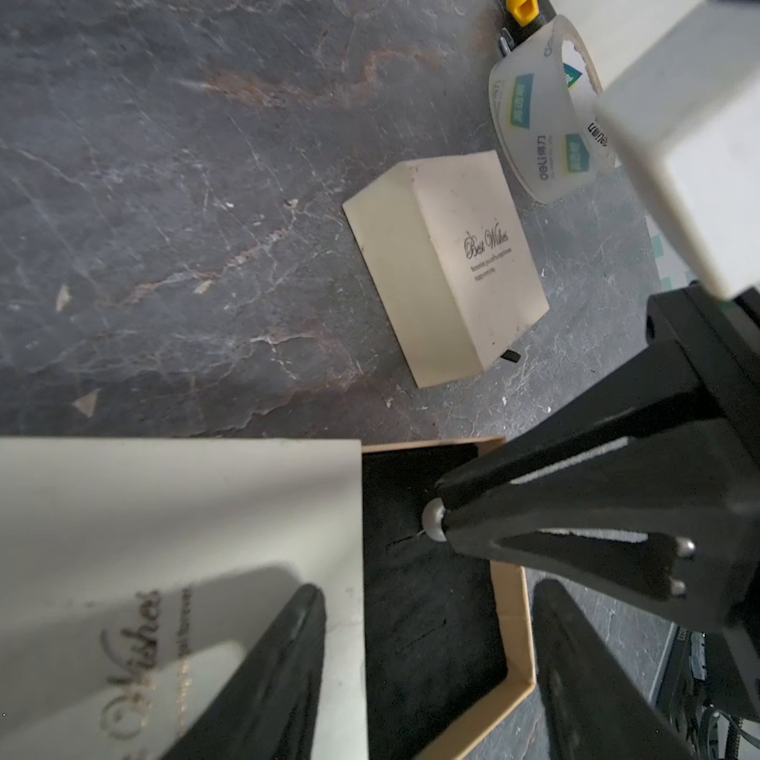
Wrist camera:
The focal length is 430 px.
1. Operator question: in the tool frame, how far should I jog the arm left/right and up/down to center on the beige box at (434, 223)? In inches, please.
right by 0.1 / up by 2.4
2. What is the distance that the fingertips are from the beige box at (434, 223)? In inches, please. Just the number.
4.7
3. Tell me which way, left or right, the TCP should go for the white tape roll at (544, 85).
right
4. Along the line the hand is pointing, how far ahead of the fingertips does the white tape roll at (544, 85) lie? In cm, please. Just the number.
25.7
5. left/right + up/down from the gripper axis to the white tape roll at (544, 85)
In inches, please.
right by 3.0 / up by 4.6
